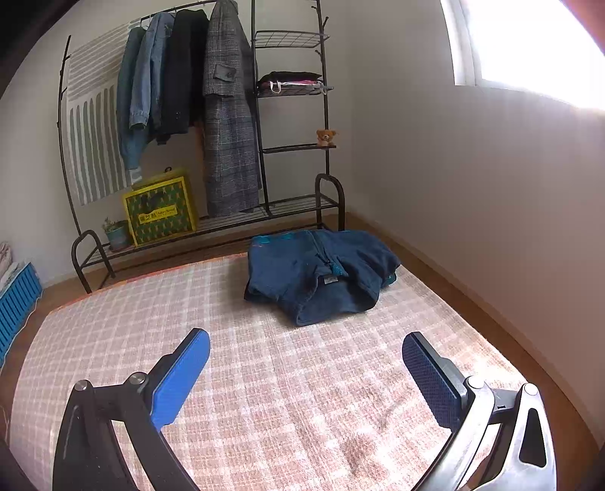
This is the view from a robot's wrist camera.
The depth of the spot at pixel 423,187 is 40.9 in.
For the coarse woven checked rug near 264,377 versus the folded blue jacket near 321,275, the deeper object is the folded blue jacket.
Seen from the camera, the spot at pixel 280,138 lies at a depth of 51.2 in.
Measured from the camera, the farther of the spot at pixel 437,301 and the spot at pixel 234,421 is the spot at pixel 437,301.
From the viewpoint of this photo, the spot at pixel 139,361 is 12.6 in away.
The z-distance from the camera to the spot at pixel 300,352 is 13.7 in.
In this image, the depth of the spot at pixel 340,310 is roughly 16.0 in.
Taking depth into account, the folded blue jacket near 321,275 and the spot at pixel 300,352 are 5.6 in apart.
